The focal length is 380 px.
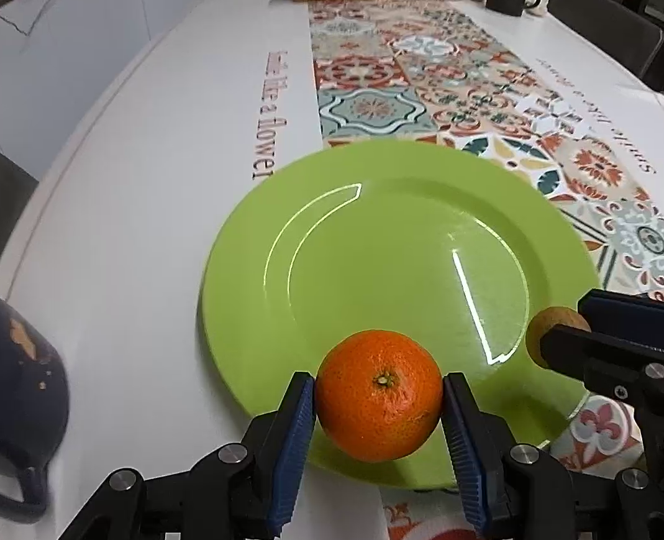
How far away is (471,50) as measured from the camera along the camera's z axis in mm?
437

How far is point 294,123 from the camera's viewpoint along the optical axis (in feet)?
1.03

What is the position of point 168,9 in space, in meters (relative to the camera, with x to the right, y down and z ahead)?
(-0.803, -1.207, 1.361)

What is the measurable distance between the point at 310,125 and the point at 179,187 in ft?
0.40

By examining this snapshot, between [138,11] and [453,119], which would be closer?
[453,119]

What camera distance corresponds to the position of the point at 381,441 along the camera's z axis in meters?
0.09

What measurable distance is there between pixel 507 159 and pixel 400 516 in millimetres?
268

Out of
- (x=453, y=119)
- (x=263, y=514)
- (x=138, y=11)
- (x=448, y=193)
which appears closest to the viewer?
(x=263, y=514)

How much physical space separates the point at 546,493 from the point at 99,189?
351mm

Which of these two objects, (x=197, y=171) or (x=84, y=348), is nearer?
(x=84, y=348)

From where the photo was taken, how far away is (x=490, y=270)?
0.20 metres

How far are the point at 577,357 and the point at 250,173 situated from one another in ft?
0.80

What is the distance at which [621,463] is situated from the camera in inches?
5.28

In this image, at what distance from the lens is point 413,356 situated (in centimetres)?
10.6

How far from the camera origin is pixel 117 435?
0.528 feet

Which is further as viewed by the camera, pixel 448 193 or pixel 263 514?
pixel 448 193

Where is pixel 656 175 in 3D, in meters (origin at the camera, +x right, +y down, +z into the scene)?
(0.327, -0.103, 0.278)

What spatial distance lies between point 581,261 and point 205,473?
8.46 inches

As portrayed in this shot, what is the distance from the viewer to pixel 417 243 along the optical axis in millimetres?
219

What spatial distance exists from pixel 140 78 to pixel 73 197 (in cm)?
24.8

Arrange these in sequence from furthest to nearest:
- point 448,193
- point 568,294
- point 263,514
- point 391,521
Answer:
1. point 448,193
2. point 568,294
3. point 391,521
4. point 263,514

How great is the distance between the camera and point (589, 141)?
304 millimetres

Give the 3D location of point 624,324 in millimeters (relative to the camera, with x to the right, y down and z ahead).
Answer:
(108, 20, 110)
